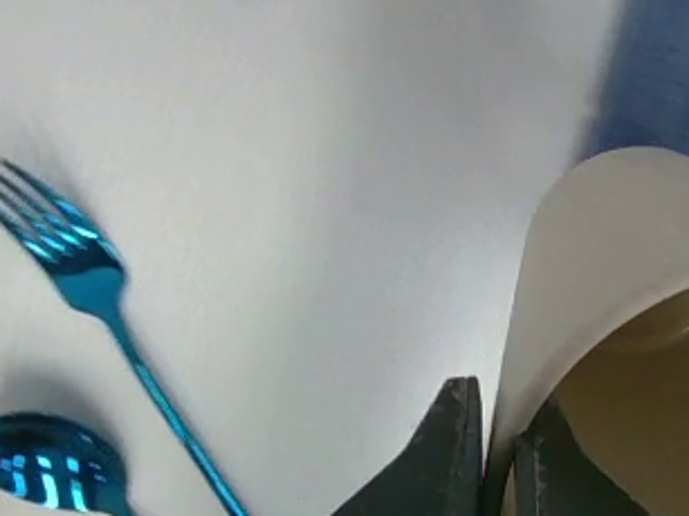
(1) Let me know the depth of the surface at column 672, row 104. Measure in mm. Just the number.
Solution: 256
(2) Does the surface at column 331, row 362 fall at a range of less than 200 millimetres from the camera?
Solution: no
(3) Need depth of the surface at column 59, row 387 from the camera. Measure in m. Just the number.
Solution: 0.316
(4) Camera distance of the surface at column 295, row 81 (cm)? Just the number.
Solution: 27.6
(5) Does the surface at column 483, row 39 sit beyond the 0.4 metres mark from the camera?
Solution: no
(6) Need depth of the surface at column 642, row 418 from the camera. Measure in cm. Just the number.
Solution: 20.7
